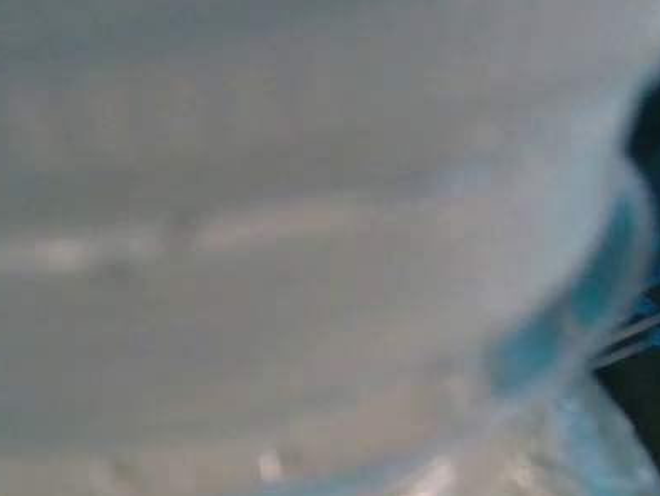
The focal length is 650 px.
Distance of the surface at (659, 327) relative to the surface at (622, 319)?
3.7 cm
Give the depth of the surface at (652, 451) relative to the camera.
67.9 cm
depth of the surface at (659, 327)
68.5 cm
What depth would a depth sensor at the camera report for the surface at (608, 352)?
71.8 cm
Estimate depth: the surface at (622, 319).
71.2 cm
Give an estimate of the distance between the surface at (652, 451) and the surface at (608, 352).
10.9 cm
